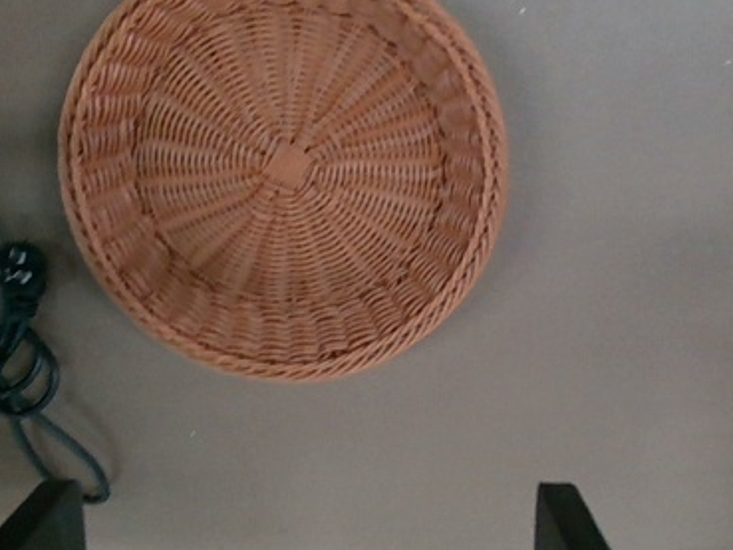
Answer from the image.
> Is point (159, 78) in excess of 0.33 m from the lens?
Yes.
> depth from camera for point (336, 412)
Give it in m. Digits only.
0.619
> Quick one: depth of point (350, 481) (m)? Digits only.
0.641
> From this vantage point, how far off is point (712, 167) (m)? Digits only.
0.555
